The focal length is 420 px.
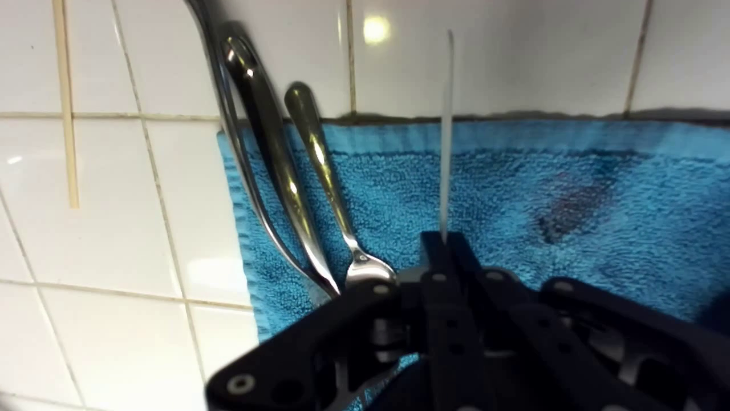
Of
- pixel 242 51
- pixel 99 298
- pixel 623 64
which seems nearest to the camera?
pixel 623 64

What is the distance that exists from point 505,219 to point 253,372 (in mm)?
132

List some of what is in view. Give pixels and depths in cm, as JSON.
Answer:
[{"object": "steel spoon", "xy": [329, 177], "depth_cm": 19.3}, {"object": "white spoon", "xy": [447, 136], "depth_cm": 17.8}, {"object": "towel", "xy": [513, 172], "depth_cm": 17.6}]

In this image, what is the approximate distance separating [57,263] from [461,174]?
258 mm

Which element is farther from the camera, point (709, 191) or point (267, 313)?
point (267, 313)

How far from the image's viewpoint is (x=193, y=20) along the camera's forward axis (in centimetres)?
18.2

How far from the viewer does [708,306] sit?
181 mm

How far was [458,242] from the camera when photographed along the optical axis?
0.505 ft

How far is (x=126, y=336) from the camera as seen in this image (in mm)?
278

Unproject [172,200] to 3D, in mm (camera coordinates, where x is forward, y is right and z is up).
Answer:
(227, -105, 4)

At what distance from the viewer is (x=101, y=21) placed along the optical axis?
196 millimetres

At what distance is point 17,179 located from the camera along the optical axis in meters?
0.248

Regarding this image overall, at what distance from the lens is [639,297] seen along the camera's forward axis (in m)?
0.186

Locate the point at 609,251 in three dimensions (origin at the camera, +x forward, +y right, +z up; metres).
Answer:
(0.181, 0.105, -0.019)

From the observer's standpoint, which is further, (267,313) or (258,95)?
(267,313)

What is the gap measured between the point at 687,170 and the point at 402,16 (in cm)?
12.6

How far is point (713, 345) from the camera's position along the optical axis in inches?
3.74

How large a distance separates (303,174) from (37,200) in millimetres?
175
